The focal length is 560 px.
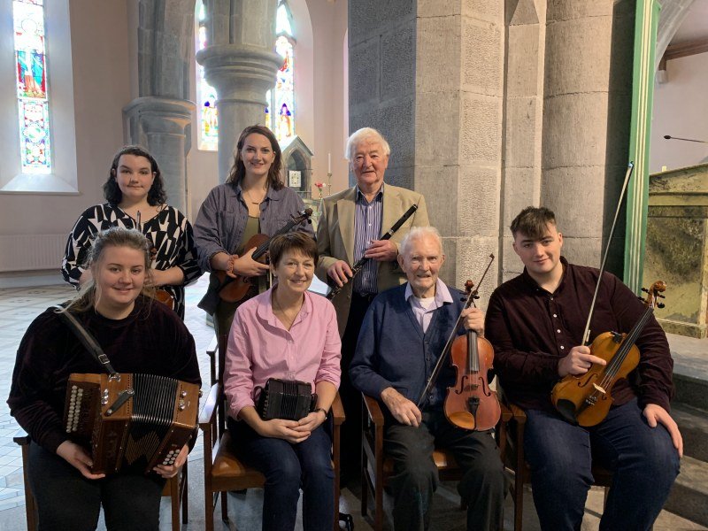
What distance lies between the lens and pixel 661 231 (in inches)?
150

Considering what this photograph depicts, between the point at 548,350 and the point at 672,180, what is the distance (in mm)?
2305

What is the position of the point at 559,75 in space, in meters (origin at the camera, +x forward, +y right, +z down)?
(3.00, 1.10, -1.01)

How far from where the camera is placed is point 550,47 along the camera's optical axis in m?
3.01

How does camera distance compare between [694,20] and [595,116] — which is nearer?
[595,116]

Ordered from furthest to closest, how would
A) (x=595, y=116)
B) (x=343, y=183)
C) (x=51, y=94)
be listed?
(x=343, y=183) > (x=51, y=94) > (x=595, y=116)

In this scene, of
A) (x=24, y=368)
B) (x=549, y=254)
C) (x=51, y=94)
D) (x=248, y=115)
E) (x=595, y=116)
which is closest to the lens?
(x=24, y=368)

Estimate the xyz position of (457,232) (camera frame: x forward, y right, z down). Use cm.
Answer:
(290, 54, -17)

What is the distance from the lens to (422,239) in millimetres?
2189

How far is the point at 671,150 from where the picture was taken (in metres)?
10.7

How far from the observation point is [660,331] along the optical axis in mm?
2154

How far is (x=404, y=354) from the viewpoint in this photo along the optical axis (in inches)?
87.8

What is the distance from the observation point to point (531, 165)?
9.94 ft

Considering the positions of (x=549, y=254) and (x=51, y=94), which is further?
(x=51, y=94)

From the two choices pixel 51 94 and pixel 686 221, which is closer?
pixel 686 221

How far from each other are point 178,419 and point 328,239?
120 cm

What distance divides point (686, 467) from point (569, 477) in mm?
1006

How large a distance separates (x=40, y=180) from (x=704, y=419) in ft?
33.0

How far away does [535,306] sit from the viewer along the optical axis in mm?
2225

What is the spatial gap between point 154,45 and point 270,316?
7946 mm

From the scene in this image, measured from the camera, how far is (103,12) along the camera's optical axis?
9.59m

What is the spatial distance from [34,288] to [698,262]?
9.16 m

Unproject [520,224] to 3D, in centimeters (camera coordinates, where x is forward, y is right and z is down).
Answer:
(219, 65, -16)
